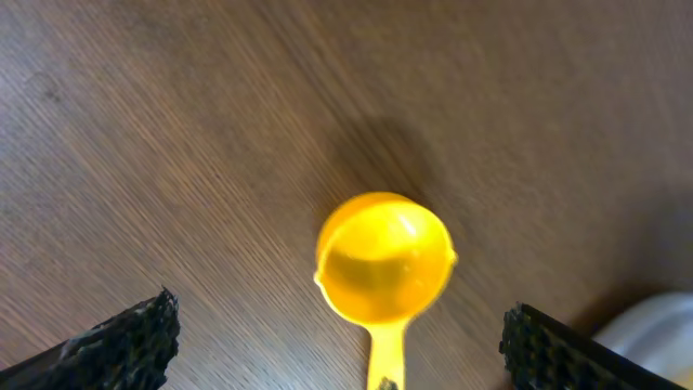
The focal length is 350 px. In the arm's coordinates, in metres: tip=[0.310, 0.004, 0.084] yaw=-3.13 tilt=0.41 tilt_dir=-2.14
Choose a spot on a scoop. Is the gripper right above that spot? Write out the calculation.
Scoop: at (386, 252)
Spot straight below the gripper: (303, 238)
Offset right in the picture ≈ 0.045 m
Offset up in the picture ≈ -0.010 m
Picture right, in the arm's axes = (cos(yaw), sin(yaw)) = (cos(-3.13), sin(-3.13)) = (-1.000, -0.012)
Picture up, in the arm's axes = (-sin(yaw), cos(yaw)) = (0.012, -1.000)
Move = offset right × picture right + offset up × picture up = 0.045 × (-1.000, -0.012) + (-0.010) × (0.012, -1.000) = (-0.045, 0.009) m
New position = tip + move = (0.310, 0.004) + (-0.045, 0.009) = (0.265, 0.013) m
Distance to move = √((-0.045)² + 0.009²) = 0.046 m
Lined up (within 0.02 m)? 0.046 ≥ 0.02, so no
